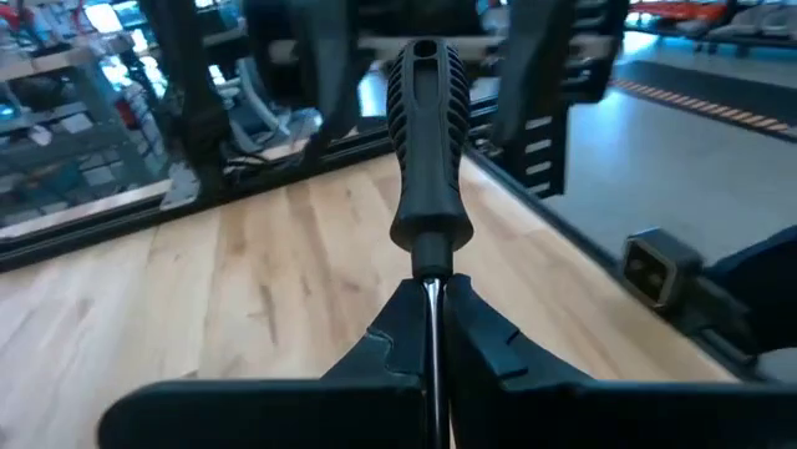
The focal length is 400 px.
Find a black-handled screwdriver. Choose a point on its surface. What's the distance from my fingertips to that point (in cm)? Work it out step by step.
Where the fingertips would meet: at (439, 298), depth ≈ 11.0 cm
Black-handled screwdriver: at (427, 85), depth ≈ 13.2 cm
Ahead = object depth − fingertip depth = 13.2 − 11.0 = 2.2 cm
Right of the fingertips ≈ -0.2 cm
Down from the fingertips ≈ -6.6 cm
Total distance = √(ahead² + right² + down²) = √(2.2² + (-0.2)² + (-6.6)²) = 7.0 cm
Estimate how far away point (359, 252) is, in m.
0.474
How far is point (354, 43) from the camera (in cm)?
20.3
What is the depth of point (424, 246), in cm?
10.4
